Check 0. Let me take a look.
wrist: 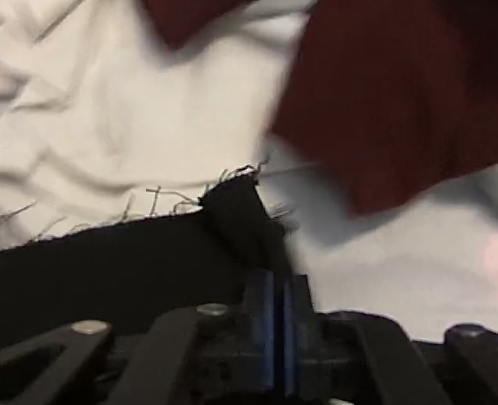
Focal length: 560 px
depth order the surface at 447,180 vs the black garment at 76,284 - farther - The surface at 447,180.
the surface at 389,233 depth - 0.226 metres.
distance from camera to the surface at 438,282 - 0.216 metres.
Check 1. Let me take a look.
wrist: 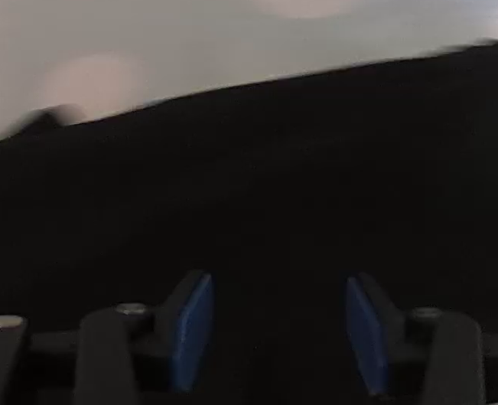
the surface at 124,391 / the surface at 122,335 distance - 0.018 metres.
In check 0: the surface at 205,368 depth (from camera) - 0.094 metres.
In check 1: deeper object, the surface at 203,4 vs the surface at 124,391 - The surface at 203,4.
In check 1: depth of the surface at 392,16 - 0.375 metres.
